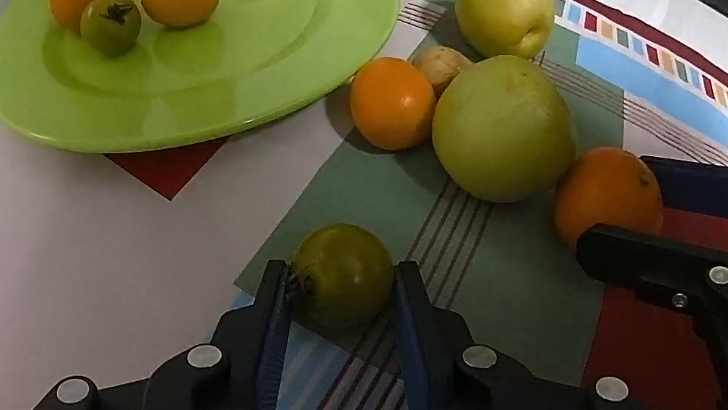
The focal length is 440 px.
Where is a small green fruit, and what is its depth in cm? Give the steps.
Pixel: (341, 272)
Opposite edges: (333, 223), (354, 331)
Size in pixels = √((354 - 333)² + (331 - 223)²) = 110 px
Actual size ≈ 3.0 cm
Depth = focal length · actual size / size in pixels = 440 · 3.0 / 110 = 12.0 cm
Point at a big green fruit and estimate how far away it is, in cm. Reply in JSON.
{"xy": [502, 127], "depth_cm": 12.7}
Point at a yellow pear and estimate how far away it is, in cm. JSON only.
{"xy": [502, 8], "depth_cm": 18.1}
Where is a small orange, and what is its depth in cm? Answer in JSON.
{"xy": [393, 105], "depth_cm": 15.1}
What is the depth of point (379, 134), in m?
0.155
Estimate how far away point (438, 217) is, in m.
0.150
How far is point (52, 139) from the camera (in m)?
0.135
